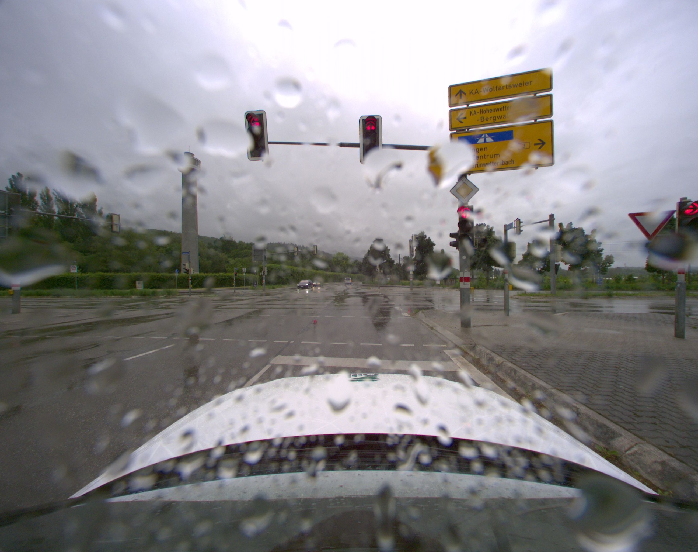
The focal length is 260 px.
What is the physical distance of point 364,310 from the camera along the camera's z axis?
11786mm

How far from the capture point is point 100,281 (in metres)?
40.0

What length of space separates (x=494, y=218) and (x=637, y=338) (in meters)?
4.30

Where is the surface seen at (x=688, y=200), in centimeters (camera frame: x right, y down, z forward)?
(792, -171, 618)

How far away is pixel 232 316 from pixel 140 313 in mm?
5511

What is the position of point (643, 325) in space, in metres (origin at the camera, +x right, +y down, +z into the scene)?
(8.63, 1.50, 7.78)

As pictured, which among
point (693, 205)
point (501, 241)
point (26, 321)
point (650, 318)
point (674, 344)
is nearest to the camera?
point (674, 344)

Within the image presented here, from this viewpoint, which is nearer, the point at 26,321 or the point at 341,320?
the point at 341,320

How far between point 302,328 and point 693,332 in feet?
34.5

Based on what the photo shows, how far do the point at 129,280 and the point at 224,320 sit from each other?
44312 mm

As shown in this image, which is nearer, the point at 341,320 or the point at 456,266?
the point at 456,266

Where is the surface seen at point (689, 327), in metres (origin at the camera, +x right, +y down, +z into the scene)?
(9.57, 1.51, 7.46)

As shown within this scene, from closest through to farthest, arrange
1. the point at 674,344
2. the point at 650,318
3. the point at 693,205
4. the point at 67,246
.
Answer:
the point at 674,344 → the point at 693,205 → the point at 650,318 → the point at 67,246

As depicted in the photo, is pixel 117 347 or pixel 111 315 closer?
pixel 117 347

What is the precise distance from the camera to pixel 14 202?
522 inches

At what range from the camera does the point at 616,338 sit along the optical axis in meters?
6.13

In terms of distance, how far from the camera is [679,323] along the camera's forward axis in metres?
7.84

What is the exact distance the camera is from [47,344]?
6.61m

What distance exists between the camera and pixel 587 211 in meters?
7.32

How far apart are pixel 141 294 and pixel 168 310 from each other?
1691cm

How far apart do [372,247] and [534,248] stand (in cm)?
3137

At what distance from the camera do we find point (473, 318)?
29.2ft

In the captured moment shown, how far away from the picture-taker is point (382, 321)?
29.3 ft
